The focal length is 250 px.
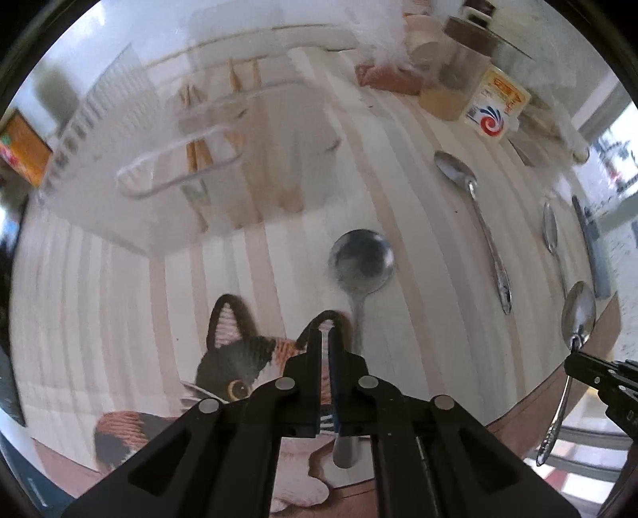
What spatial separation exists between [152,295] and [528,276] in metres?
0.383

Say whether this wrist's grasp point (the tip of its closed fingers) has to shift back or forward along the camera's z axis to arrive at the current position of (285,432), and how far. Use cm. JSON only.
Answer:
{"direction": "back", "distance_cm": 6.9}

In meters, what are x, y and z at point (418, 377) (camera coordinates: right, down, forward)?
(0.076, 0.085, 0.170)

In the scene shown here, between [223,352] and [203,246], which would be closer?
[223,352]

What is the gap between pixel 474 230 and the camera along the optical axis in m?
0.211

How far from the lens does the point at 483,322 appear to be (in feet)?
0.609

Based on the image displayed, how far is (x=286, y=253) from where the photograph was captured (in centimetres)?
19.2

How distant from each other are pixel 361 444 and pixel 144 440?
0.191 metres

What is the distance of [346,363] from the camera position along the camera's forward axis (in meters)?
0.087

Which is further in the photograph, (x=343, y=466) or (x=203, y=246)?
(x=203, y=246)

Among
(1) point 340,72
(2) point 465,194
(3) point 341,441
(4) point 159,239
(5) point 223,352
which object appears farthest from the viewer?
(1) point 340,72

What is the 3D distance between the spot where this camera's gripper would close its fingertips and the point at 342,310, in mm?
54

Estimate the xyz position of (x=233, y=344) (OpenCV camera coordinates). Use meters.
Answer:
(-0.066, 0.056, 0.169)

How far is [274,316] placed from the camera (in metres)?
0.178

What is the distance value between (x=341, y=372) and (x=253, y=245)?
139 mm

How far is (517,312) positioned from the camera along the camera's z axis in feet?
0.625

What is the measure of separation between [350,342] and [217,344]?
101 millimetres

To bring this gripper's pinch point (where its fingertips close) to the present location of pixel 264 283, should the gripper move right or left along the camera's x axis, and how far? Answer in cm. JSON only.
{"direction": "left", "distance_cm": 4.4}

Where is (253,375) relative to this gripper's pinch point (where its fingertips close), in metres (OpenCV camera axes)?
(-0.050, 0.042, 0.033)

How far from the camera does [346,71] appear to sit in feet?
0.895

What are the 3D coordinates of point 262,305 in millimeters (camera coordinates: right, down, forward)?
(-45, 26, 179)

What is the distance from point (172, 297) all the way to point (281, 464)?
16.1 centimetres

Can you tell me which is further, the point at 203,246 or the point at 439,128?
the point at 439,128

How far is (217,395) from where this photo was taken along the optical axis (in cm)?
15.7

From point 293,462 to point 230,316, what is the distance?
12.7 centimetres

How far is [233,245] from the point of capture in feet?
0.627

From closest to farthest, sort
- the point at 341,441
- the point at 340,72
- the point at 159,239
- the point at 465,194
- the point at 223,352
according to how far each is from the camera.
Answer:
the point at 341,441, the point at 223,352, the point at 159,239, the point at 465,194, the point at 340,72
